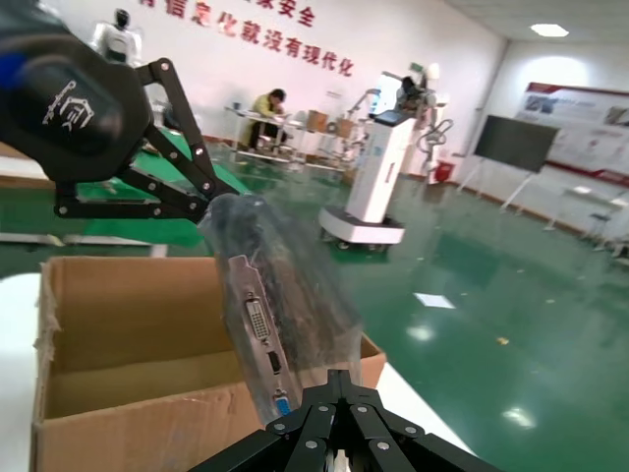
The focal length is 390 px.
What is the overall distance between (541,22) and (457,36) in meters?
1.390

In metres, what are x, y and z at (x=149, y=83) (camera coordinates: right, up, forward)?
(-0.103, 0.096, 0.235)

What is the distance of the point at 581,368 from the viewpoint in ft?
7.908

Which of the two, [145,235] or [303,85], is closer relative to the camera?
[145,235]

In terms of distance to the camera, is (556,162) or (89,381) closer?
(89,381)

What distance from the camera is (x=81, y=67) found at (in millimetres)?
207

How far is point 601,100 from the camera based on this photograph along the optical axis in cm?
565.8

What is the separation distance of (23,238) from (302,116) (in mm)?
4586

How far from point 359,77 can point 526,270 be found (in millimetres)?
4424

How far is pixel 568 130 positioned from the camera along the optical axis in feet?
19.578

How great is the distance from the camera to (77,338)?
1.561ft

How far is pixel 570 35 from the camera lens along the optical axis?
614.0 centimetres

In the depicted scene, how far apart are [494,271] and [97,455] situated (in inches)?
154.54

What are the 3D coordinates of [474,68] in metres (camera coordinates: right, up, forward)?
(3.028, 3.269, 7.341)

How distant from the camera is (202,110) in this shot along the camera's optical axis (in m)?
5.933

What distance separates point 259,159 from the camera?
589.2cm

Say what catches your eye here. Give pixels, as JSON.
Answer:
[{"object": "dark graphics card", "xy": [266, 339]}]

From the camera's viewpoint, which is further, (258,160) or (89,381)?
(258,160)
